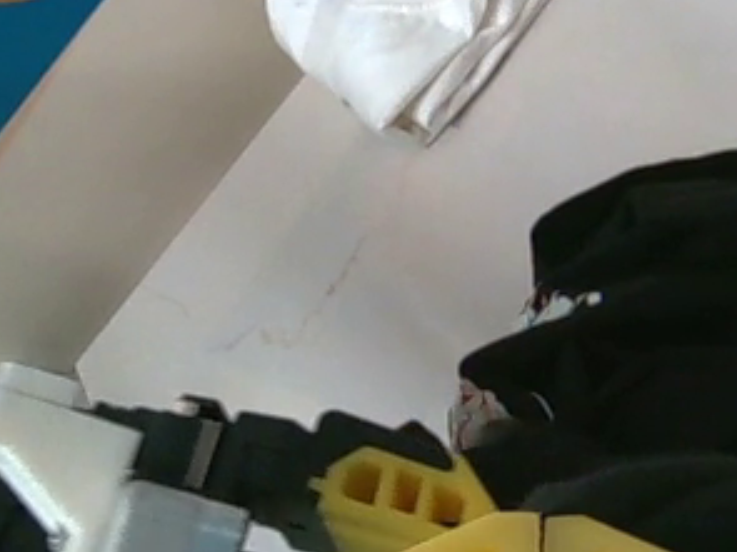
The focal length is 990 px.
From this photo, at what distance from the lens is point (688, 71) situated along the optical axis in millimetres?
492

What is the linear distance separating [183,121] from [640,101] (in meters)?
0.428

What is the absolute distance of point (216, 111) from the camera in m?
0.826

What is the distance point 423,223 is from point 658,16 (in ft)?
0.598

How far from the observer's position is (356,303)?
1.960 ft

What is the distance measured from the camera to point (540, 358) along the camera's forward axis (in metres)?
0.409

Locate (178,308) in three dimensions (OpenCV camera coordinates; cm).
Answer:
(-13.2, 2.2, 73.6)

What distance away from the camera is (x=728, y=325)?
0.367 metres

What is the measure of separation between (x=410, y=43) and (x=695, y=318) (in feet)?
0.993

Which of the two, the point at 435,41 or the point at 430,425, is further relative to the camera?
the point at 435,41

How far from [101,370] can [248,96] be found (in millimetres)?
246

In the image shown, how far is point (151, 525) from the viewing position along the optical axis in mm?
190

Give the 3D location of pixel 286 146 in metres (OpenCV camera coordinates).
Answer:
(-0.058, -0.096, 0.734)

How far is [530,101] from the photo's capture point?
1.867 ft

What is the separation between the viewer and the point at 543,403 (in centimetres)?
41.0

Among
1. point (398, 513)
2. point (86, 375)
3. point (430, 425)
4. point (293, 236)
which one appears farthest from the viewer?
point (86, 375)

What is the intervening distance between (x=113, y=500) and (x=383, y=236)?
426 millimetres

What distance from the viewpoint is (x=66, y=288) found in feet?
2.758

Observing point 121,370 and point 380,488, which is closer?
point 380,488

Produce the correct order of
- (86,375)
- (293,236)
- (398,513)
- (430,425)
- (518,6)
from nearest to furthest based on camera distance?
(398,513), (430,425), (518,6), (293,236), (86,375)

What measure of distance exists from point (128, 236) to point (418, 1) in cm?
34.6

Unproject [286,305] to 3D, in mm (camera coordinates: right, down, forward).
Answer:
(-50, 18, 645)

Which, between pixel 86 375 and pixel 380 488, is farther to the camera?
pixel 86 375
